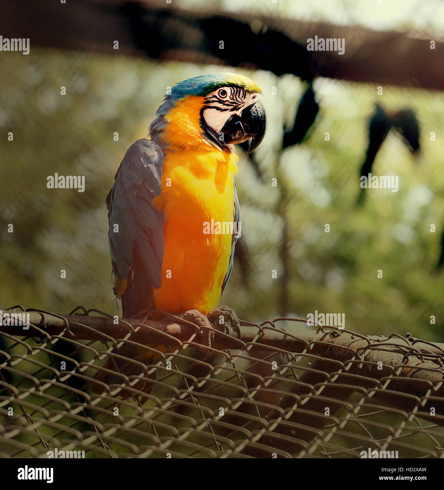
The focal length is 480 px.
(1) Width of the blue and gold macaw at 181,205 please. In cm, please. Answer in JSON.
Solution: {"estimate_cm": 16.8}
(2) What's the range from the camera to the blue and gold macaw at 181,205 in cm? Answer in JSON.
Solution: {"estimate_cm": 60.7}
